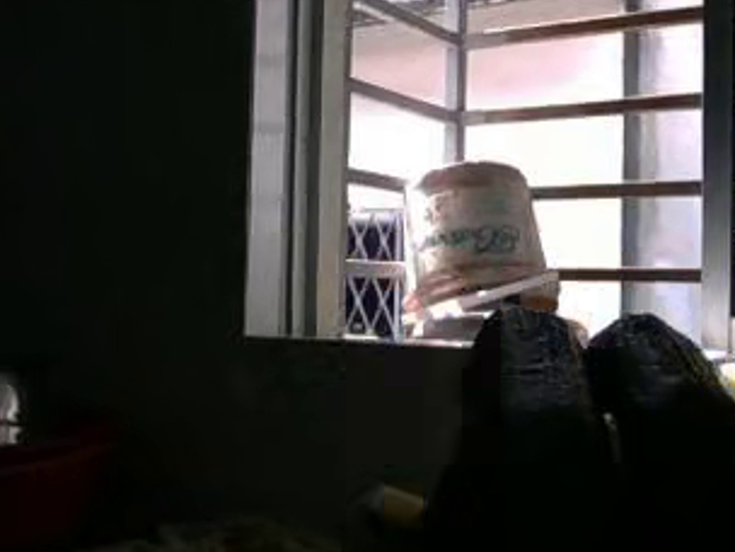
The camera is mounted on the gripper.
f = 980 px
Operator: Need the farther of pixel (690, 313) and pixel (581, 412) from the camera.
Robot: Pixel (690, 313)
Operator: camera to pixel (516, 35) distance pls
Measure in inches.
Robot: Roughly 47.8 inches
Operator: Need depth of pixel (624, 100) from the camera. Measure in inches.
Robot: Roughly 44.1 inches
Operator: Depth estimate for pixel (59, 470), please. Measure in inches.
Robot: Roughly 33.3 inches
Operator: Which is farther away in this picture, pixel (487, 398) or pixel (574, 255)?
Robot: Pixel (574, 255)
